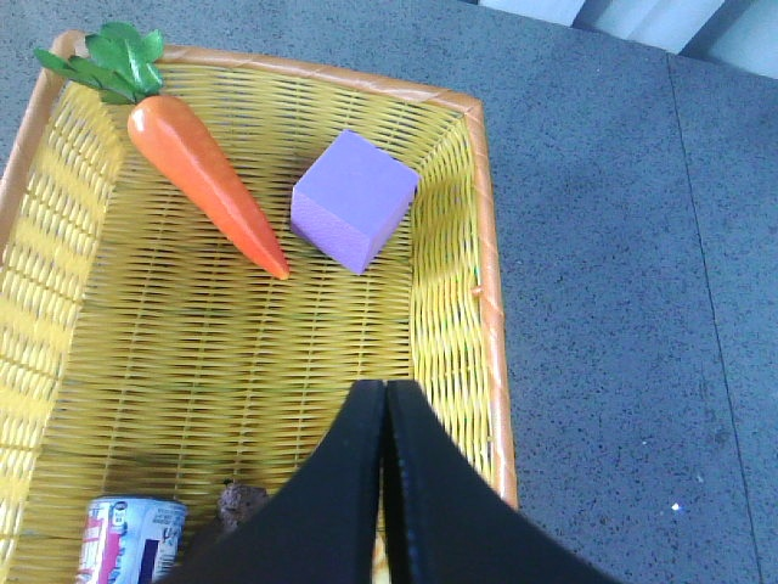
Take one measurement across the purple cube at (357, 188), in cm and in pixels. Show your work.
Physical size ~ 7.7 cm
Opposite edges: (318, 247), (382, 151)
Size in the image = sqrt((382 - 318)**2 + (247 - 151)**2) = 115 px
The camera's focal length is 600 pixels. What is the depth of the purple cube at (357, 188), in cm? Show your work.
Depth = focal length * physical size / size in the image = 600 * 7.7 / 115 = 40.2 cm
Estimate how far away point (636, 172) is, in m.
0.527
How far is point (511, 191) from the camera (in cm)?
48.8
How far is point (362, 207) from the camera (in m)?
0.371
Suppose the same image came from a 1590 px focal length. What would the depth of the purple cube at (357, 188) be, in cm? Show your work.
Depth = focal length * physical size / size in the image = 1590 * 7.7 / 115 = 106.5 cm
